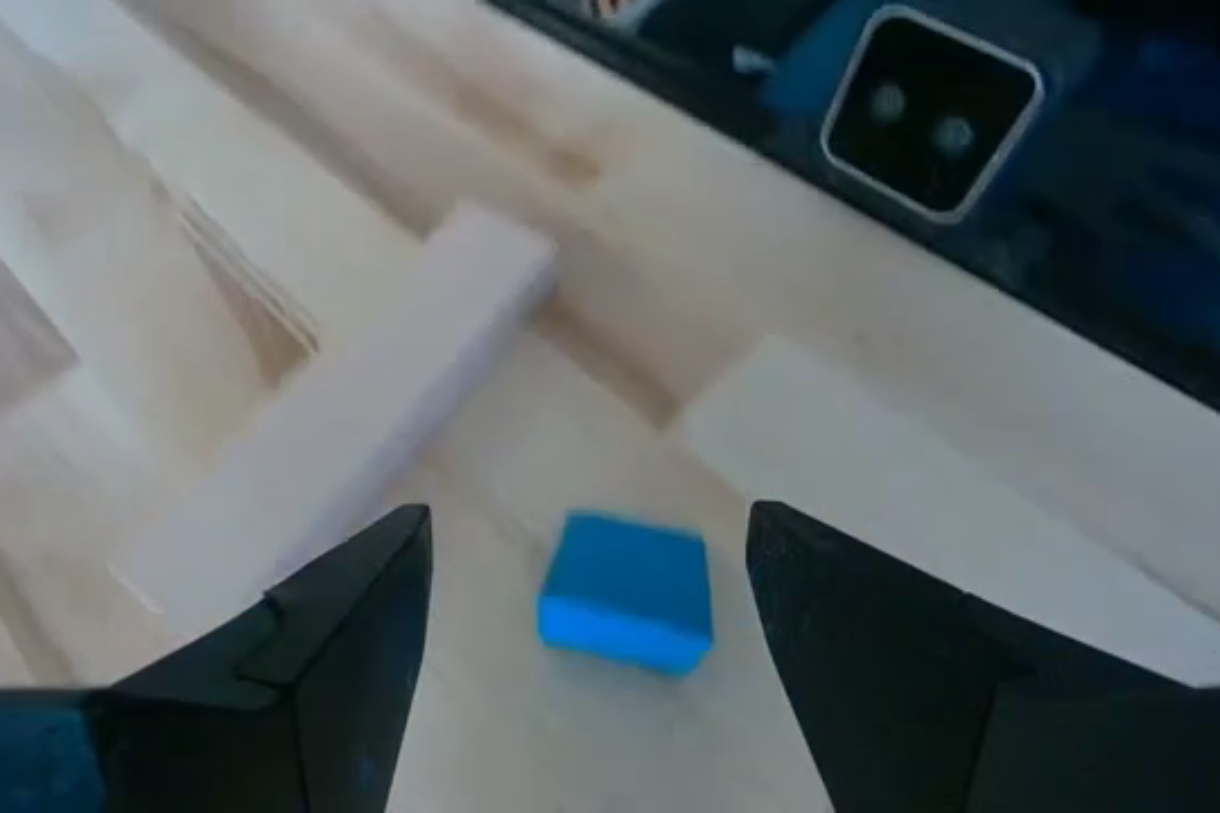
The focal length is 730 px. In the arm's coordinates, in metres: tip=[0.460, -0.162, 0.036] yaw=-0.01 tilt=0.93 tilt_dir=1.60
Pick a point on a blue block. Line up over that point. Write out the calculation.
Blue block: pixel (626, 586)
Where the gripper would land: (599, 596)
Offset right in the image ~ 0.005 m
Offset up in the image ~ 0.003 m
Image right, in the arm's axes = (cos(yaw), sin(yaw)) = (cos(-0.01), sin(-0.01)) = (1.000, -0.010)
Image up, in the arm's axes = (-sin(yaw), cos(yaw)) = (0.010, 1.000)
Move = offset right * image right + offset up * image up = 0.005 * (1.000, -0.010) + 0.003 * (0.010, 1.000) = (0.005, 0.003) m
Target = tip + move = (0.460, -0.162) + (0.005, 0.003) = (0.465, -0.159) m
Distance to move = sqrt(0.005**2 + 0.003**2) = 0.006 m
Lined up to begin with (within 0.02 m)? 0.006 < 0.02, so yes
